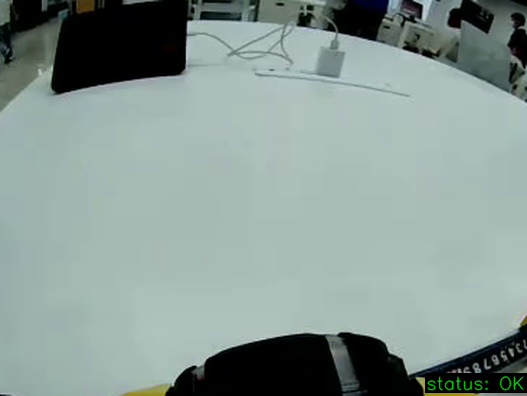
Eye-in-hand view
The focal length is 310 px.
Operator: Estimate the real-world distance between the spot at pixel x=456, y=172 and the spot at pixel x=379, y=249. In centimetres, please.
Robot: About 20.6 centimeters.
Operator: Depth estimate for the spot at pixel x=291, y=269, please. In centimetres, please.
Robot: About 19.5 centimeters.
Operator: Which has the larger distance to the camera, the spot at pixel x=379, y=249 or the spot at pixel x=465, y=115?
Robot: The spot at pixel x=465, y=115.
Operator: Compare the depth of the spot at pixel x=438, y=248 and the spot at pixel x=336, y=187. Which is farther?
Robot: The spot at pixel x=336, y=187.
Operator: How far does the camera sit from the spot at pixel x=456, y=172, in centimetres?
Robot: About 33.0 centimeters.
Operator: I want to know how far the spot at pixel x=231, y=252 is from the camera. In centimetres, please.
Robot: About 20.1 centimeters.
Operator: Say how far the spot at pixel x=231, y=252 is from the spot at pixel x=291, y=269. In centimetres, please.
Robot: About 4.2 centimeters.
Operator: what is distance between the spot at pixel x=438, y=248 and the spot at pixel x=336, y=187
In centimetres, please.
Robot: About 10.4 centimeters.
